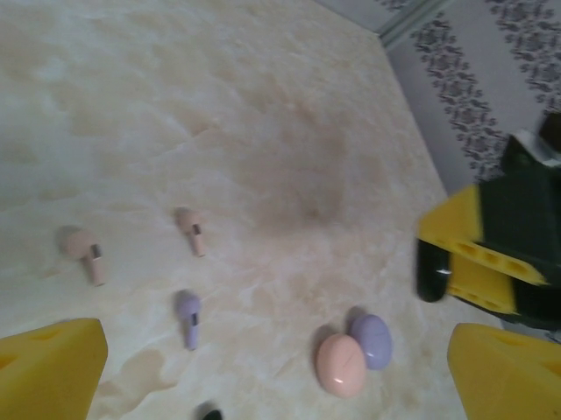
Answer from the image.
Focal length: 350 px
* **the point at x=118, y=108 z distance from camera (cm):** 24.9
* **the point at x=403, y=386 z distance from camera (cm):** 34.8
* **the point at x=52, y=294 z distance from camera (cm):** 18.3
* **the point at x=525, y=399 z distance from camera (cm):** 6.6
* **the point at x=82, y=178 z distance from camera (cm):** 21.5
